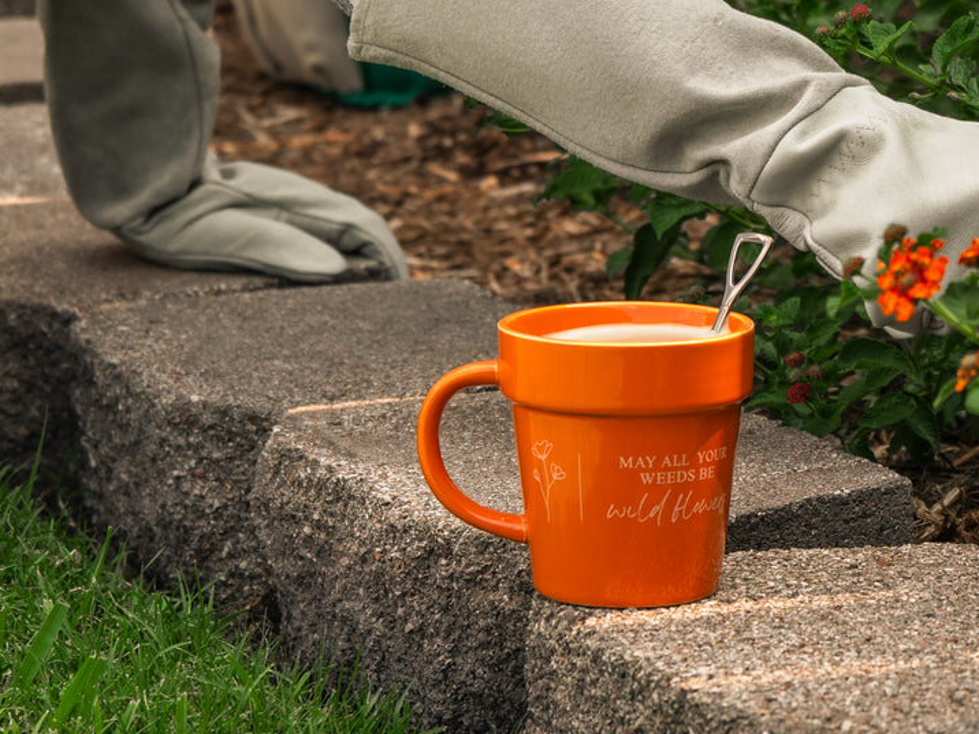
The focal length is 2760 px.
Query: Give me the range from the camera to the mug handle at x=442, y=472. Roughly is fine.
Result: Approximately 111 centimetres.
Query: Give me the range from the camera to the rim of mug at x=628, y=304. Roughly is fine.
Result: Approximately 109 centimetres.
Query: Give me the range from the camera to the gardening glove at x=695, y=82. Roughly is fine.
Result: Approximately 110 centimetres.
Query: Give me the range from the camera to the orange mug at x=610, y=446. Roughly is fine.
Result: Approximately 103 centimetres.
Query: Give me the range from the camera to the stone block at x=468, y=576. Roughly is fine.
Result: Approximately 116 centimetres.
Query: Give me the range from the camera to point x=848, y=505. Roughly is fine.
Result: Approximately 120 centimetres.
